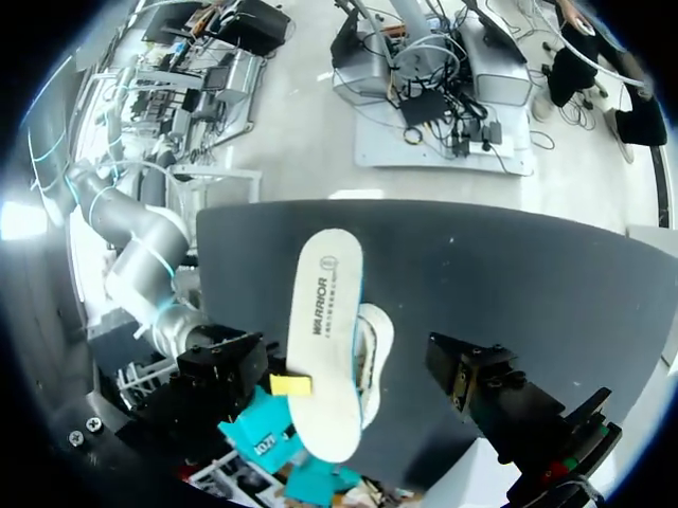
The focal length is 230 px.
Measure the straight-line distance from the surface at 323,80 to the insole at pixel 326,328. Give it in centimetres. A rough figure will do. Around 146 centimetres, point to point.
For this image, determine the depth of the insole at pixel 326,328. Give it in centimetres. A rough figure will do. Close to 19 centimetres.
Does the camera see the surface at 323,80 from a shorter distance than the surface at 239,96? Write 1 for yes and 0 for no. 1
Quick check: how far is the surface at 260,220 from the surface at 253,191? Give it in centimetres. A rough figure will do. It's about 121 centimetres.
Please give distance of the surface at 435,312 from the surface at 468,368. Give it in centimetres. A rough figure will do. Around 21 centimetres.
In this picture, how far from the camera is the surface at 435,312? Give it in centimetres. A rough figure will do. The camera is 26 centimetres from the surface at 435,312.
From the camera, how far is the surface at 253,191? Give it in centimetres. A rough figure will do. The camera is 143 centimetres from the surface at 253,191.
